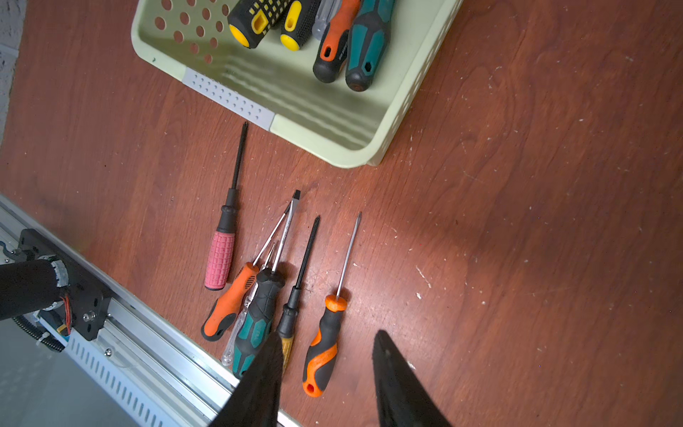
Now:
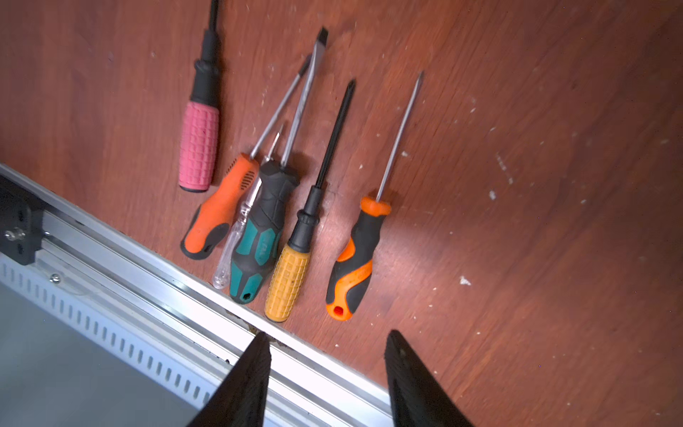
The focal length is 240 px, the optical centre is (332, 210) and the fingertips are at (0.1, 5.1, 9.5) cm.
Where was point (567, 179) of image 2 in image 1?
[468, 286]
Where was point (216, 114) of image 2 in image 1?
[232, 237]
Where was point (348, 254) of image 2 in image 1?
[317, 340]
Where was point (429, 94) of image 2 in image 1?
[366, 226]
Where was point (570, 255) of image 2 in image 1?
[485, 345]
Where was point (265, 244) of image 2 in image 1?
[258, 331]
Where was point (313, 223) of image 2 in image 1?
[293, 315]
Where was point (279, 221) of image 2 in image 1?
[269, 313]
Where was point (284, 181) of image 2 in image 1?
[272, 285]
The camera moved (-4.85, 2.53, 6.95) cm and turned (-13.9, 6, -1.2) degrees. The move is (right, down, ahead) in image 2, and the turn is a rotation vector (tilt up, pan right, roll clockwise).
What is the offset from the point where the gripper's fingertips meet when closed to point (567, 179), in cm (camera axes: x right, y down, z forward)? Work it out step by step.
In image 1: (468, 286)
Lens distortion: small
Corrected for the turn = (468, 286) rotated by (13.9, -6, 1.2) degrees = (431, 225)
Parallax in x = 431 - 567 = -136 px
Pixels from centre = 431 - 332 = 99 px
Depth = (focal length * move right - pixels from centre * move ahead) / parallax = (240 * (-4.85) - 99 * 6.95) / (-136) = (-1164 - 688.05) / (-136) = -1852.05 / (-136) = 13.6 cm
Right of the camera ≈ 13.4 cm
Down from the camera ≈ -1.6 cm
Offset = (right, down, depth) - fingertips = (13.4, -1.6, 13.6) - (0.1, 5.1, 9.5) = (13.3, -6.7, 4.1) cm
If I closed now, would that point be between the fingertips? no
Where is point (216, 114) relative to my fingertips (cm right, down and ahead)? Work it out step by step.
In image 1: (232, 237)
Lens distortion: small, but non-square pixels can throw off triangulation
Depth ≈ 16.2 cm
Right of the camera ≈ -7.8 cm
Down from the camera ≈ -6.1 cm
Offset = (right, down, depth) - fingertips = (-7.8, -6.1, 16.2) - (0.1, 5.1, 9.5) = (-7.9, -11.2, 6.7) cm
If I closed now, would that point be between the fingertips? no
